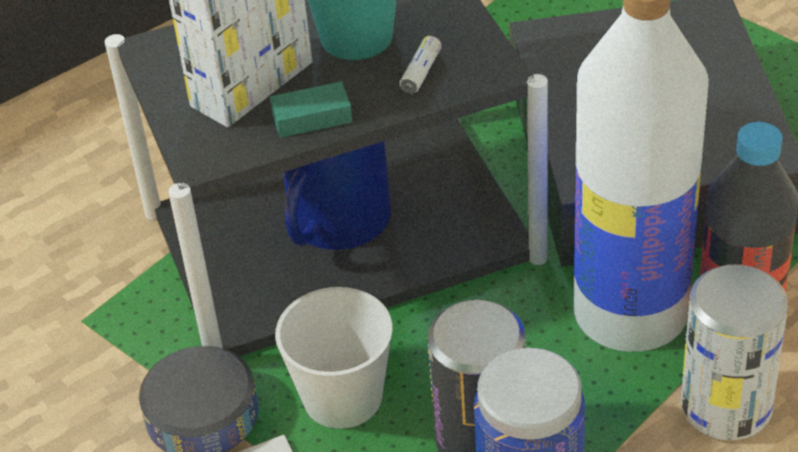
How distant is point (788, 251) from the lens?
1.242 metres

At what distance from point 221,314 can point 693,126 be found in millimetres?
405

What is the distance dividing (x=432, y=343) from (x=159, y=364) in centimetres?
23.1

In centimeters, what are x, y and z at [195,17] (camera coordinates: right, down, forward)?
(-13.9, -14.2, 117.7)

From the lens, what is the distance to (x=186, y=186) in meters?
1.197

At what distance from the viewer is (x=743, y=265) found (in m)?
1.235

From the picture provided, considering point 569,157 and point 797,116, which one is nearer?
point 569,157

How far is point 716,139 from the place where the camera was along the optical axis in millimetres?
1366

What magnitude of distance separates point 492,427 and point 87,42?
2.438 feet

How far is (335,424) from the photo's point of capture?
1.271m

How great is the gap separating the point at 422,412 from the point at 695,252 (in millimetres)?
266

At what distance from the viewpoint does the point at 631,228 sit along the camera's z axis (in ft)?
3.992

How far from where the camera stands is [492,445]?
111.1 cm

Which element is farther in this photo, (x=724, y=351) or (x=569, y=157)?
(x=569, y=157)

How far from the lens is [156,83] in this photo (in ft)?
4.189

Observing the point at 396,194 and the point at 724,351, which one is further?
the point at 396,194

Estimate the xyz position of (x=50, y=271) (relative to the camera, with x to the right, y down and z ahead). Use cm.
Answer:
(-28.4, 3.7, 140.9)

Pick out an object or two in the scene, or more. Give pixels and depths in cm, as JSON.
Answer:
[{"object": "block", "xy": [311, 109], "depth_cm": 122.2}, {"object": "can", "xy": [464, 363], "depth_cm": 115.3}]
